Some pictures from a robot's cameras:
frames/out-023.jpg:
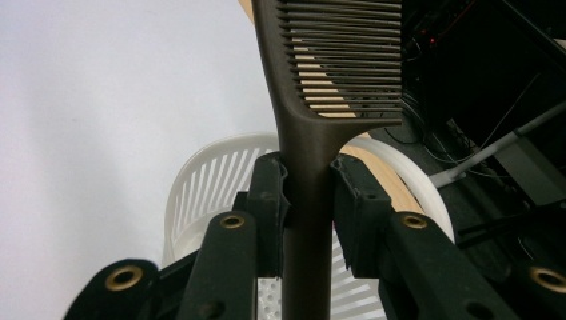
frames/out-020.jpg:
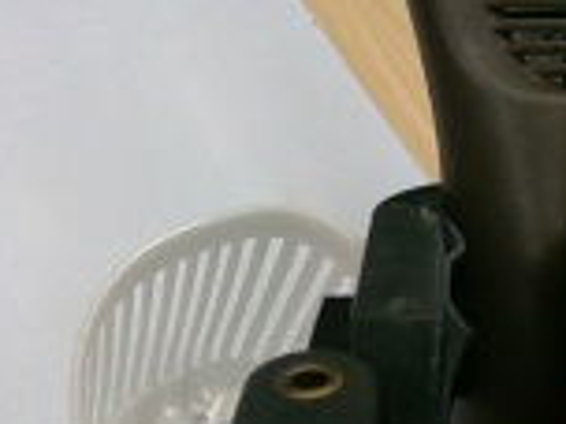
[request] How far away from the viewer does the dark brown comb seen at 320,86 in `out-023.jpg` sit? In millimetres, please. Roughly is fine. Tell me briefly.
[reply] 81 mm, roughly.
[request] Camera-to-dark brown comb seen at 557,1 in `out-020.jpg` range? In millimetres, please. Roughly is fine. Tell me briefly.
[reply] 76 mm from the camera.
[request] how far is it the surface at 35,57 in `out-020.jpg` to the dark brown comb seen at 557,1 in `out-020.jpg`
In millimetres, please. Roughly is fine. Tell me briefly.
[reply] ~326 mm
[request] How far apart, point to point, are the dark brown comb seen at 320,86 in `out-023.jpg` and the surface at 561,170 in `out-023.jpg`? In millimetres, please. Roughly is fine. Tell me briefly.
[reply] Approximately 1501 mm.
